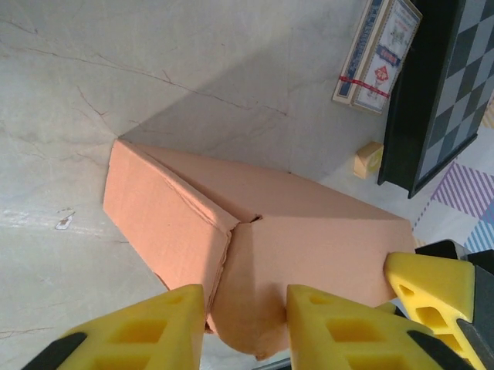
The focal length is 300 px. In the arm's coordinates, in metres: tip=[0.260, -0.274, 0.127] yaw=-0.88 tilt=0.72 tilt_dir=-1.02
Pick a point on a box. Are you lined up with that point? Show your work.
Box: at (278, 231)
Spot straight below the gripper: (245, 300)
Offset right in the picture: about 0.019 m
Offset up in the picture: about 0.015 m
Picture right, in the arm's axes = (cos(yaw), sin(yaw)) = (cos(-0.88), sin(-0.88)) = (0.637, -0.771)
Picture up, in the arm's axes = (-sin(yaw), cos(yaw)) = (0.771, 0.637)
Move = offset right * picture right + offset up * picture up = 0.019 * (0.637, -0.771) + 0.015 * (0.771, 0.637) = (0.024, -0.005) m
Target = tip + move = (0.260, -0.274) + (0.024, -0.005) = (0.284, -0.279) m
Distance to move = sqrt(0.024^2 + (-0.005)^2) = 0.025 m
Lined up (within 0.02 m)? 0.025 >= 0.02, so no
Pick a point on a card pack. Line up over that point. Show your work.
Card pack: at (378, 55)
Spot straight below the gripper: (245, 300)
Offset right in the picture: about 0.210 m
Offset up in the picture: about 0.042 m
Picture right, in the arm's axes = (cos(yaw), sin(yaw)) = (cos(-0.88), sin(-0.88)) = (0.637, -0.771)
Picture up, in the arm's axes = (-sin(yaw), cos(yaw)) = (0.771, 0.637)
Move = offset right * picture right + offset up * picture up = 0.210 * (0.637, -0.771) + 0.042 * (0.771, 0.637) = (0.166, -0.135) m
Target = tip + move = (0.260, -0.274) + (0.166, -0.135) = (0.426, -0.409) m
Distance to move = sqrt(0.166^2 + (-0.135)^2) = 0.214 m
Already lined up (within 0.02 m)? 0.214 >= 0.02, so no
